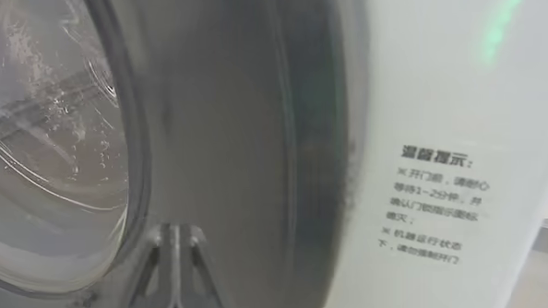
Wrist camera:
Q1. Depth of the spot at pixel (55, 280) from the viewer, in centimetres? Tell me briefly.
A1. Along the camera's viewing axis, the spot at pixel (55, 280) is 25.7 centimetres out.

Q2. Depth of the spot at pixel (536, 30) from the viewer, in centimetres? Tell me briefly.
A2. Along the camera's viewing axis, the spot at pixel (536, 30) is 14.8 centimetres out.

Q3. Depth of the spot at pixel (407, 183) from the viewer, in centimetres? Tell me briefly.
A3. Along the camera's viewing axis, the spot at pixel (407, 183) is 17.3 centimetres out.

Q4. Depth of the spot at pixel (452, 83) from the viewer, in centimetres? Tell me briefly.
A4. Along the camera's viewing axis, the spot at pixel (452, 83) is 15.8 centimetres out.

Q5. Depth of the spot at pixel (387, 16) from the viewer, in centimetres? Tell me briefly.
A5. Along the camera's viewing axis, the spot at pixel (387, 16) is 15.8 centimetres out.

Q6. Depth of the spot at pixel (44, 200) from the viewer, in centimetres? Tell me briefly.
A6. Along the camera's viewing axis, the spot at pixel (44, 200) is 28.6 centimetres out.

